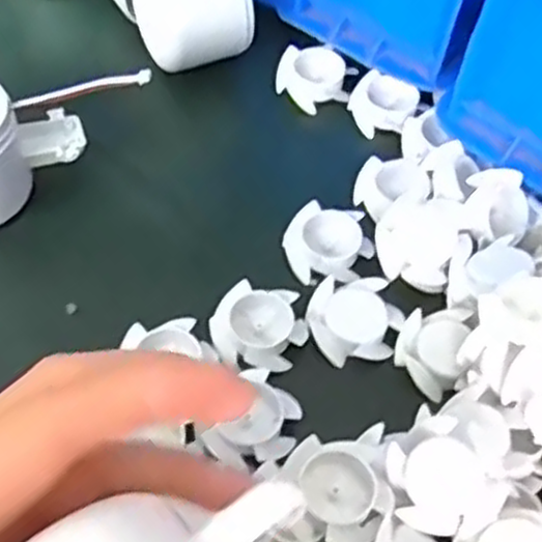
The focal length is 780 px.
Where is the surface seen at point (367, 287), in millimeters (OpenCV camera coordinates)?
(42, 8, 343)

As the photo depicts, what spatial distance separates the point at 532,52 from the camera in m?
0.34

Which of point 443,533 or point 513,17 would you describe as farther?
point 513,17

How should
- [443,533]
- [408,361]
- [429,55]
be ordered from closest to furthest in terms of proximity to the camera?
[443,533], [408,361], [429,55]

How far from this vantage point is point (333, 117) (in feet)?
1.37

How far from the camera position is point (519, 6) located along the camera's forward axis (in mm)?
328

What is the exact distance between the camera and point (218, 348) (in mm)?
325

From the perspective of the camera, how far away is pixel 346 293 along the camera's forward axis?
0.34 meters

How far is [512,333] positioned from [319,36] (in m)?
0.21

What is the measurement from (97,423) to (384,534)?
13.9 cm

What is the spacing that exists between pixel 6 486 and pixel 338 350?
0.20 meters

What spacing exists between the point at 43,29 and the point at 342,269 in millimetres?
256

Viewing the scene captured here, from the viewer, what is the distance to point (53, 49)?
18.74 inches

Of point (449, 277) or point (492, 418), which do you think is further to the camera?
point (449, 277)

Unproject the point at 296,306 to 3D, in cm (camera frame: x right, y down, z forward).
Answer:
(1.1, 1.6, 33.9)

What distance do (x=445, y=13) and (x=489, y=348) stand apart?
17.3 cm

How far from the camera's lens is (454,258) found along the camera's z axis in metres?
0.34

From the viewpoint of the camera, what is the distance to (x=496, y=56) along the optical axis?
351mm

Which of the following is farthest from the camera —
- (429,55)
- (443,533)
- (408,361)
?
(429,55)

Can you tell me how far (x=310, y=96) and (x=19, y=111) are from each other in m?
0.15

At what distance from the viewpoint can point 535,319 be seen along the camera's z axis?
0.30 m

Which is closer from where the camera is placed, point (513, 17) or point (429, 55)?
point (513, 17)

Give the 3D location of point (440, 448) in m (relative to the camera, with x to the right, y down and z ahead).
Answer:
(0.060, 0.063, 0.272)
